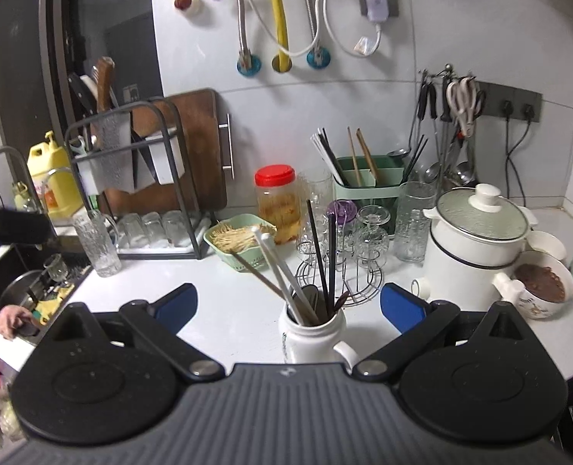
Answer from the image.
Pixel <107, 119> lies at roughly 487mm from the camera.
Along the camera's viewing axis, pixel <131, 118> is 498mm out.
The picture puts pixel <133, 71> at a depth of 623mm.
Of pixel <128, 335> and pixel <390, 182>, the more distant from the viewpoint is pixel <390, 182>.
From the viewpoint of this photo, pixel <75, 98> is 746mm away.
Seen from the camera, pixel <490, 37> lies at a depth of 435mm.
